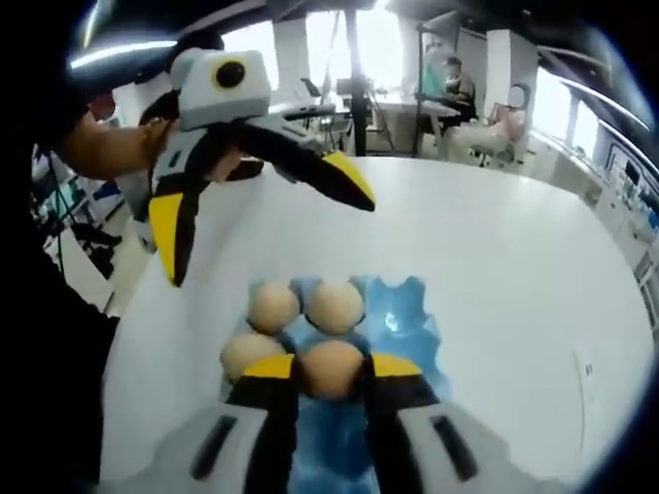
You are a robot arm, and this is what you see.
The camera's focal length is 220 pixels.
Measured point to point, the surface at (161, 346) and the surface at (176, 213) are 0.168 meters apart.
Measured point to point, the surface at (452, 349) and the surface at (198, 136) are 0.263 meters apart.
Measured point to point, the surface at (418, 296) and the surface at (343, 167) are 0.113 meters apart.
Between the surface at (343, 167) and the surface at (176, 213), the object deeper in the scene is the surface at (343, 167).
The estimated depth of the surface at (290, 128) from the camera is 0.147 meters.
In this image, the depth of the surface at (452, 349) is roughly 0.148 meters.
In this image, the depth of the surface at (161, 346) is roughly 0.157 meters.
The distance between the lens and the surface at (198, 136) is 0.121 meters.
